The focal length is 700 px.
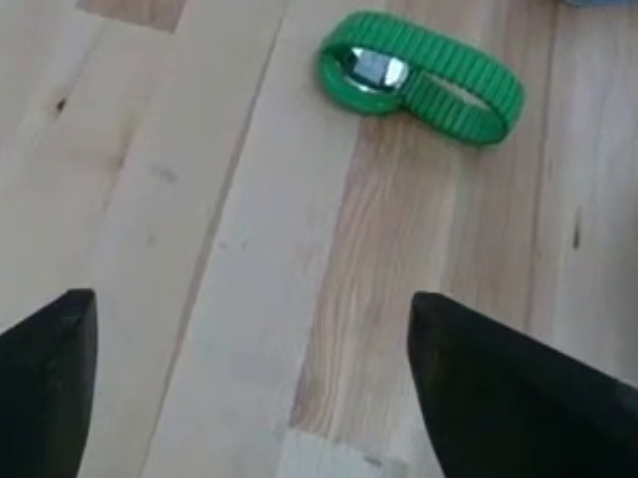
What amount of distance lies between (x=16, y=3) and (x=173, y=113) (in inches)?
3.52

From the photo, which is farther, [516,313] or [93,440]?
[516,313]

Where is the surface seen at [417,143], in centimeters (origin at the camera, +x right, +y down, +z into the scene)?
(3.9, -4.0, 30.2)

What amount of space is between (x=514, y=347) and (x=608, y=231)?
234 millimetres

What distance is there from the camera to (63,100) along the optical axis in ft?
0.903

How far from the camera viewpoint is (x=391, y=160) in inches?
11.67

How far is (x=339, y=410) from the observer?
0.256 metres

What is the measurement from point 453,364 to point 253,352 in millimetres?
167

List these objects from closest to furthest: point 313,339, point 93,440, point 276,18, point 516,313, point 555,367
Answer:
point 555,367
point 93,440
point 313,339
point 516,313
point 276,18

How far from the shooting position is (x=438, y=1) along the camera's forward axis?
13.06 inches

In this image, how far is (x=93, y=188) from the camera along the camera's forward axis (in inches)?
10.42

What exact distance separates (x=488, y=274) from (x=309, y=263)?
69 mm

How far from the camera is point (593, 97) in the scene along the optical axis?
329 mm

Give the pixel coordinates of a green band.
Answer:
(419, 78)

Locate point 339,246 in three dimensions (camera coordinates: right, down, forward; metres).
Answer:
(0.007, 0.003, 0.278)

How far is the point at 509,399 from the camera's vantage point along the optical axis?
8.4 centimetres

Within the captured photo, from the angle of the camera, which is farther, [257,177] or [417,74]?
[417,74]

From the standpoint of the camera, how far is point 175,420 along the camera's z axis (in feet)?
0.793
